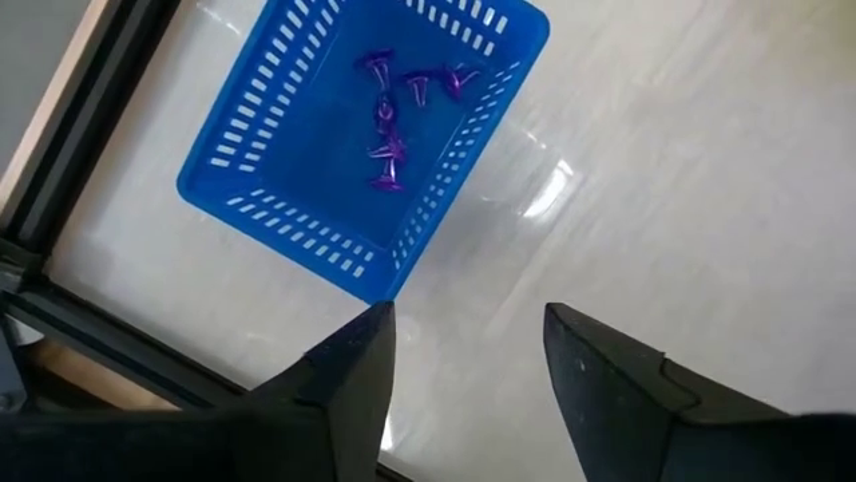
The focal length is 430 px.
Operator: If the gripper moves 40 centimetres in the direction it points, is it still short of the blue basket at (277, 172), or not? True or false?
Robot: False.
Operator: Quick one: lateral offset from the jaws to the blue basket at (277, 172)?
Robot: Left 98 millimetres.
